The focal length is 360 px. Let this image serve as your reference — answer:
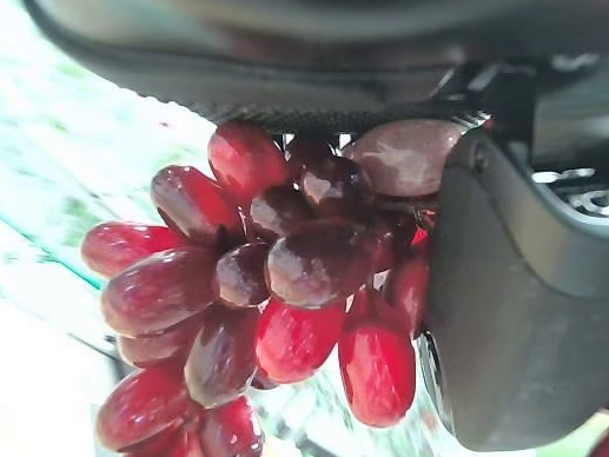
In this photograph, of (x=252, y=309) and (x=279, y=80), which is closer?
(x=279, y=80)

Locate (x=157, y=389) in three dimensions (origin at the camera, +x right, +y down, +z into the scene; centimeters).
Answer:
(-4.1, 4.5, 10.3)

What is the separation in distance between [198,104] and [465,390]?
0.084 m

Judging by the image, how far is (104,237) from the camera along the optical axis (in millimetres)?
112

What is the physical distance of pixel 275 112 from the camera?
0.070 m

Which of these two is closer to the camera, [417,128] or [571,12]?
[571,12]

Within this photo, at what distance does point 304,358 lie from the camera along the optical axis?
3.18 inches

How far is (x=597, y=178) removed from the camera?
59 millimetres

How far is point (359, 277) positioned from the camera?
7.3 cm

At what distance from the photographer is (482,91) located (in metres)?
0.058

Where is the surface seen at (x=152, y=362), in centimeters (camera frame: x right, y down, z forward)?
(-4.0, 3.6, 9.8)

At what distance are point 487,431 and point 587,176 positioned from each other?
0.062m

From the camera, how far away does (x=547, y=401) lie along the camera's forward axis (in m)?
0.074

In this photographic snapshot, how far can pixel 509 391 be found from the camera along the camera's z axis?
2.90 inches

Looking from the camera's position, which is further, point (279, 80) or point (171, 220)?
point (171, 220)

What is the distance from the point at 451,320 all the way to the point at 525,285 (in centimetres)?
2.2

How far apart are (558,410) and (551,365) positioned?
0.059 feet
